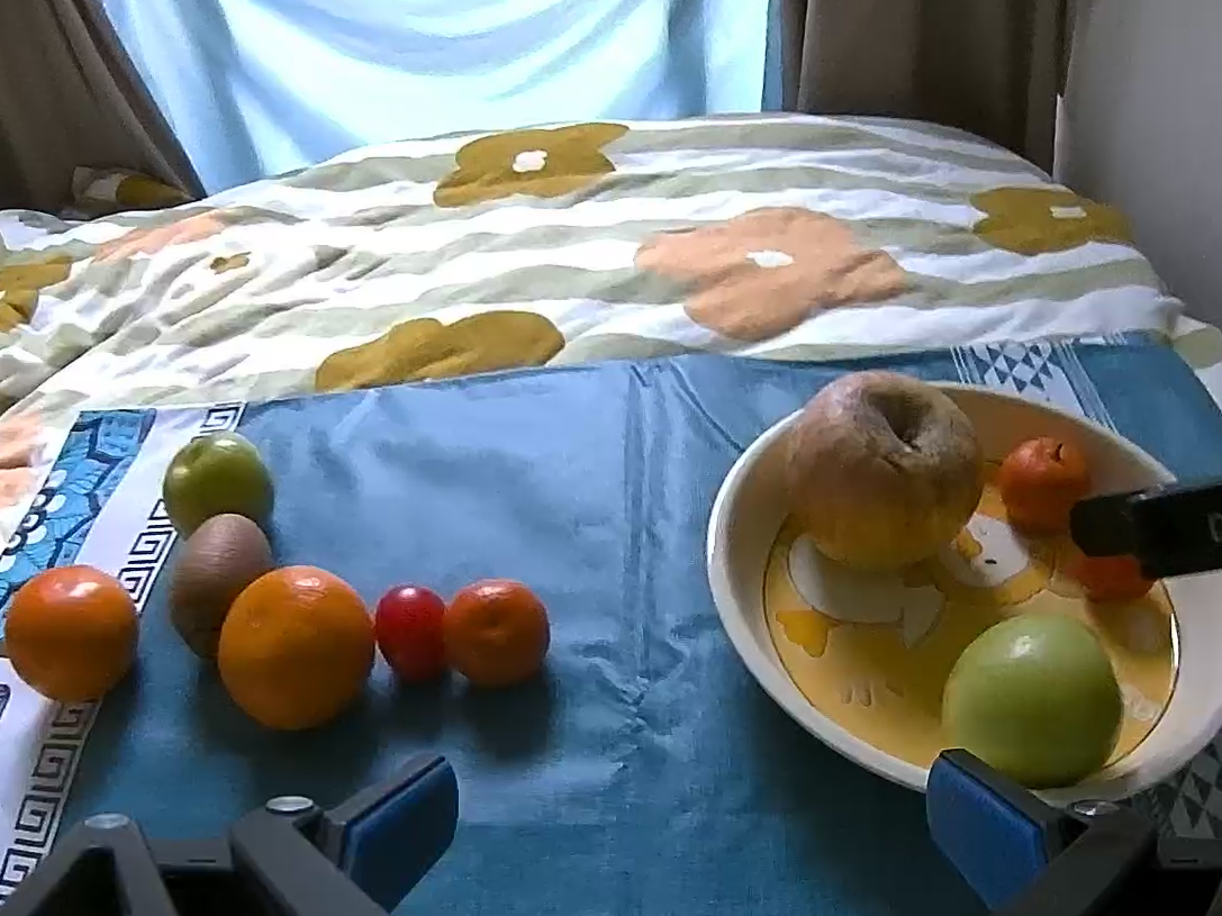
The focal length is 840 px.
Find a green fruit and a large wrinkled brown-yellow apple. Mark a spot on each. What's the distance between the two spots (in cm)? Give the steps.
Green fruit: pixel (1033, 700), depth ~ 22.5 cm
Large wrinkled brown-yellow apple: pixel (884, 462), depth ~ 27.1 cm
Offset across the image ~ 8.1 cm
Depth offset = 27.1 - 22.5 = 4.6 cm
Distance = sqrt(offset across the image**2 + depth offset**2) = sqrt(8.1**2 + 4.6**2) = 9.3 cm
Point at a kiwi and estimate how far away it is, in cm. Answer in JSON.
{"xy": [228, 553], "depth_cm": 29.1}
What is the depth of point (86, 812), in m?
0.254
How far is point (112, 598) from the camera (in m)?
0.283
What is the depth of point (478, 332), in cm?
80.3
